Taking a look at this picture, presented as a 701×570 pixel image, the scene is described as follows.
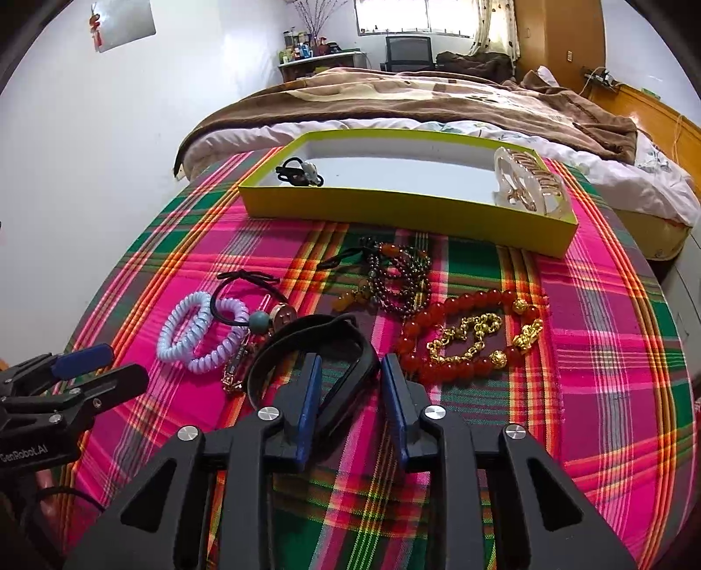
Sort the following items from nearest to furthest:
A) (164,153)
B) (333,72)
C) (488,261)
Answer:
(488,261) < (164,153) < (333,72)

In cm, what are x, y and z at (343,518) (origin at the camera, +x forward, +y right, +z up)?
(8.5, -0.2, -9.5)

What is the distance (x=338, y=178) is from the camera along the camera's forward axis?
10.10 inches

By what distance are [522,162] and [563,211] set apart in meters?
0.050

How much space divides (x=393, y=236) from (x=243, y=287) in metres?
0.113

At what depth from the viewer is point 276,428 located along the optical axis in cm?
7.2

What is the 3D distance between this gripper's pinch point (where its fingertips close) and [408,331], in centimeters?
3.5

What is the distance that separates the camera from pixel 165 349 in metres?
0.138

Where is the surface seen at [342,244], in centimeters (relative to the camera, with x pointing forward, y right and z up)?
(19.3, -0.5, 3.6)

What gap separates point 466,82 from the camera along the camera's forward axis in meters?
1.171

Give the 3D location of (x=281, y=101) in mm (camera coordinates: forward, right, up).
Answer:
(705, -223, 639)

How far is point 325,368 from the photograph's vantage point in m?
0.134

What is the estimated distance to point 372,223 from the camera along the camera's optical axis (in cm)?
19.9

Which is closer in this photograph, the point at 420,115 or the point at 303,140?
the point at 303,140

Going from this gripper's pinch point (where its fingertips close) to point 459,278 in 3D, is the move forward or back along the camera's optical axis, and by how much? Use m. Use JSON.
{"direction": "forward", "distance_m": 0.030}

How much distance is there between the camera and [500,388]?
4.42 inches

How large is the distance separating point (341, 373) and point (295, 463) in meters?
0.070

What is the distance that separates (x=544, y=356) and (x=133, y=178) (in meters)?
1.560

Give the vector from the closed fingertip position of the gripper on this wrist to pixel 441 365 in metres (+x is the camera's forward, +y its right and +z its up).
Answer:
(-0.009, 0.043, 0.002)

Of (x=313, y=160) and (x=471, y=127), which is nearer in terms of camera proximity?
(x=313, y=160)

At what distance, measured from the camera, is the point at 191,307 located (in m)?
0.168

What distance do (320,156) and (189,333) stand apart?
26.7cm

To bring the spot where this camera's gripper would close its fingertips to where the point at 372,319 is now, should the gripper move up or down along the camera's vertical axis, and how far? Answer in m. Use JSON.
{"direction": "up", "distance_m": 0.022}

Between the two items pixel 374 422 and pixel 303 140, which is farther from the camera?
pixel 303 140

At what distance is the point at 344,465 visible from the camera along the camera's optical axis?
10.1cm

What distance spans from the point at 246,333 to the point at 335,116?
2.178 feet

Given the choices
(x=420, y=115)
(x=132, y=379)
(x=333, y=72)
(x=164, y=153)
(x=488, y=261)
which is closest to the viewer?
(x=132, y=379)
